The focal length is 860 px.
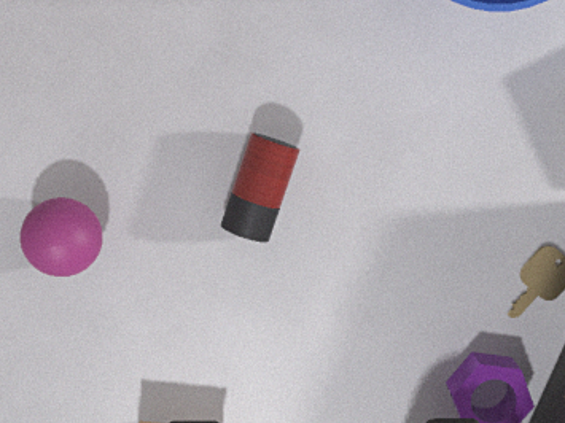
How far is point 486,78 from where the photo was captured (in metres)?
0.437

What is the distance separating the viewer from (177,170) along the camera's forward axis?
44.6 centimetres

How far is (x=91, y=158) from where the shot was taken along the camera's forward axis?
1.462 ft

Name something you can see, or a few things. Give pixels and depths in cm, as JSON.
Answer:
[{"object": "ball", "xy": [61, 237], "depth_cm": 41.3}, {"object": "nut", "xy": [490, 369], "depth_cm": 44.1}, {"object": "key", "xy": [543, 279], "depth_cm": 45.0}, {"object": "battery", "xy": [260, 188], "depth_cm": 42.1}]

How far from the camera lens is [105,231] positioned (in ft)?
1.482

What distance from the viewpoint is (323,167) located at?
1.461 feet

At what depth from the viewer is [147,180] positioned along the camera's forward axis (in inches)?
17.61

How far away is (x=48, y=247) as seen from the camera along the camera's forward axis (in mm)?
413
